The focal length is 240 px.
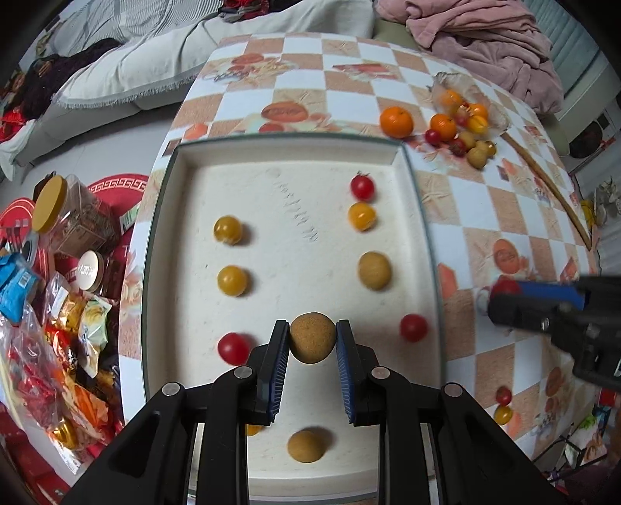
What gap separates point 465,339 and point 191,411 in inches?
8.50

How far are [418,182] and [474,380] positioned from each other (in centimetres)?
20.5

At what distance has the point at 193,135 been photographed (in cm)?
21.7

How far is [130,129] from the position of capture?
0.88 m

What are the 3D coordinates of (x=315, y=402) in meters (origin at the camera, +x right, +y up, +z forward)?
(0.002, -0.101, 0.156)

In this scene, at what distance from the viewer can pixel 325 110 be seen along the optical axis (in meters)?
0.24

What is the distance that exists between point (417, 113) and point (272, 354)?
0.33m

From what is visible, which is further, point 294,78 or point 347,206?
point 294,78

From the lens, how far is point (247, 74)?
254 mm

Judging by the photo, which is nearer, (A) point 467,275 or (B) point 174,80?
(A) point 467,275

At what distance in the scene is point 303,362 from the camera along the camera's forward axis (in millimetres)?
109

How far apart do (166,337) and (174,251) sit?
0.07 m

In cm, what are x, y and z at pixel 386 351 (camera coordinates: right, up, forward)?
(5.7, -6.6, 17.0)

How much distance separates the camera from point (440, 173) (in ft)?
0.74

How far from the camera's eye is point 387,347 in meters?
0.17

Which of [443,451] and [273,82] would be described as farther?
[273,82]

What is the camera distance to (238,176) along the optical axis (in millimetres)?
201

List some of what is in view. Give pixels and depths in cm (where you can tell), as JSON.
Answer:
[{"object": "yellow tomato", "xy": [503, 416]}, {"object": "brown longan", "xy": [313, 338], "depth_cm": 10.7}, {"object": "wooden stick", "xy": [551, 187]}, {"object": "single orange", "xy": [396, 122], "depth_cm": 20.9}, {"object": "white tray", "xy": [163, 241], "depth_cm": 16.6}]
